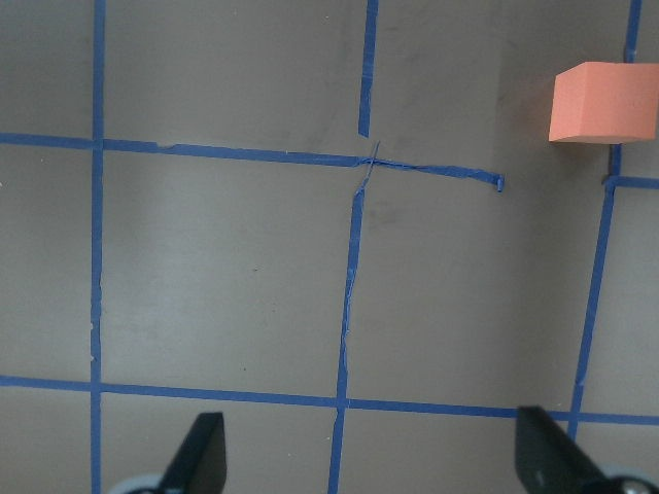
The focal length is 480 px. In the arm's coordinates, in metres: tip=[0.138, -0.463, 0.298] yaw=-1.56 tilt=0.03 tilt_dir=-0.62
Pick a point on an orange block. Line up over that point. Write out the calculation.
Orange block: at (604, 102)
Going straight down, the gripper lands at: (341, 284)
Offset right in the image ~ 0.211 m
Offset up in the image ~ 0.153 m
Image right, in the arm's axes = (cos(yaw), sin(yaw)) = (cos(-1.56), sin(-1.56)) = (0.011, -1.000)
Image up, in the arm's axes = (-sin(yaw), cos(yaw)) = (1.000, 0.011)
Move = offset right * image right + offset up * image up = 0.211 * (0.011, -1.000) + 0.153 * (1.000, 0.011) = (0.155, -0.209) m
New position = tip + move = (0.138, -0.463) + (0.155, -0.209) = (0.293, -0.672) m
Distance to move = sqrt(0.155**2 + (-0.209)**2) = 0.260 m
Lined up before the move (within 0.02 m)? 0.260 >= 0.02, so no
